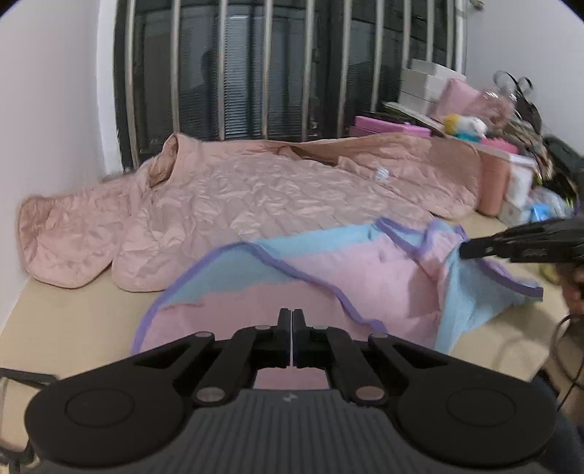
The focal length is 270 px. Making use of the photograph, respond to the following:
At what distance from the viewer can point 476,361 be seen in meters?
0.208

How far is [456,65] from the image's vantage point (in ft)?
2.890

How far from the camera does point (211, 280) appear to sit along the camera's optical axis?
30.1 centimetres

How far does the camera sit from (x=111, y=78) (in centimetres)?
59.4

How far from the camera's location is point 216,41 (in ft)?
1.969

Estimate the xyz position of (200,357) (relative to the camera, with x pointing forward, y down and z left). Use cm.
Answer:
(7.9, 3.5, 2.9)

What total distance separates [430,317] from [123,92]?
94.0 cm

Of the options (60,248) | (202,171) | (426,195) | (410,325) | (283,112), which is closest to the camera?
(410,325)

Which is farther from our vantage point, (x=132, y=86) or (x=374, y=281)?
(x=132, y=86)

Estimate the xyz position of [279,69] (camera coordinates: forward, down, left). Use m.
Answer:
(0.761, -0.585, 0.038)

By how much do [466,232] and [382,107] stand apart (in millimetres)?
666

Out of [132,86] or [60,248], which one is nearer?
[60,248]

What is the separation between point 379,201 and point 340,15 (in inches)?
27.77

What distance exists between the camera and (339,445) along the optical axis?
0.043m

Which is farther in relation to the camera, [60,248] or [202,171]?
[202,171]

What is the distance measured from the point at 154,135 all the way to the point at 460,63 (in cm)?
133.3

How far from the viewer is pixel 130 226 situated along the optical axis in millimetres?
358

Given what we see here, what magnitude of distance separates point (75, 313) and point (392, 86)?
1.114m

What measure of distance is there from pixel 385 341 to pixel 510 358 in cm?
24.7

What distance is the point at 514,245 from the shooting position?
20.9cm

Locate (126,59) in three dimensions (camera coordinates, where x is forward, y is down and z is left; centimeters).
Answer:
(52.3, -52.8, 46.1)

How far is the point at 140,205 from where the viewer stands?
406 millimetres

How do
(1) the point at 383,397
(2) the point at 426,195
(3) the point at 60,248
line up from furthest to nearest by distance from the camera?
(2) the point at 426,195, (3) the point at 60,248, (1) the point at 383,397
